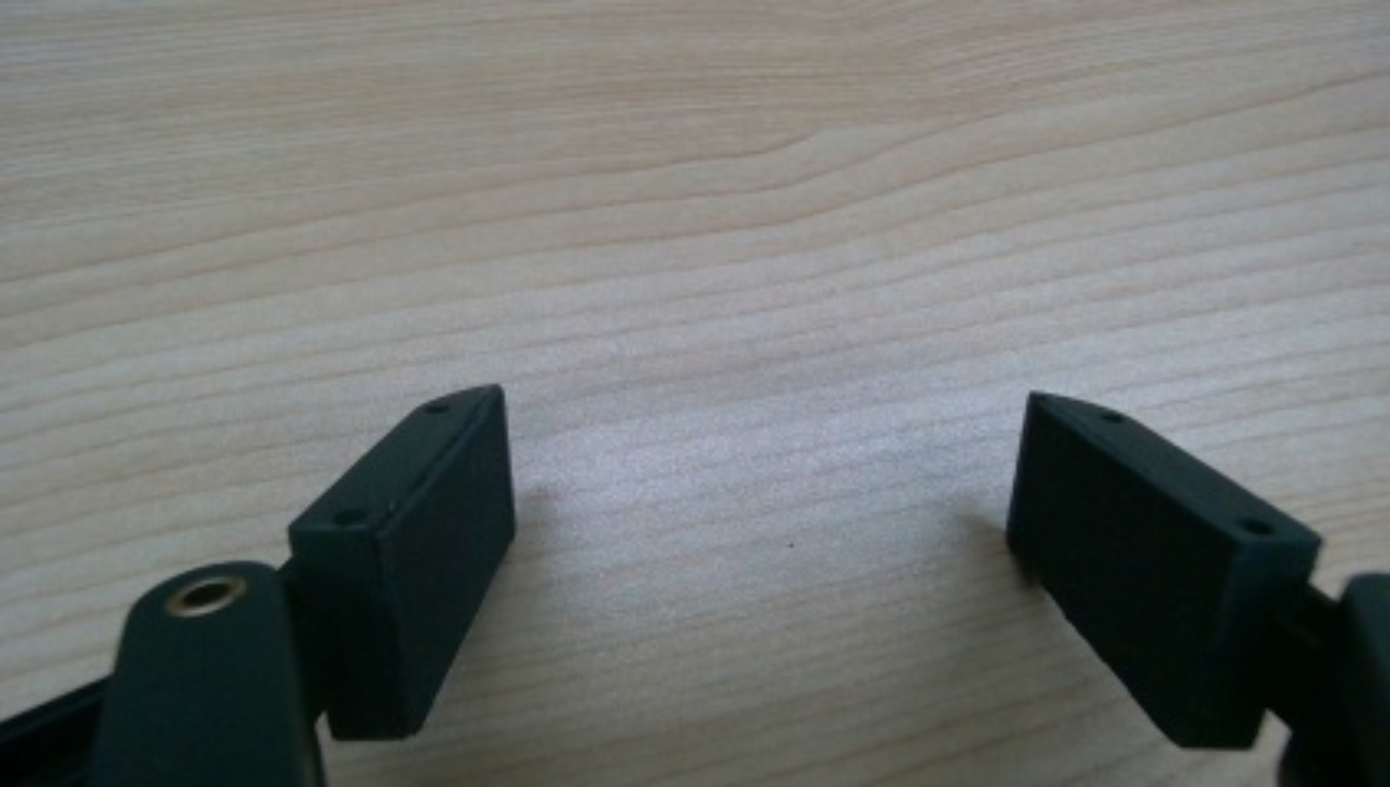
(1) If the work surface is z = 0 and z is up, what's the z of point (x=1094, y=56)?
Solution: It's 0.000 m up.
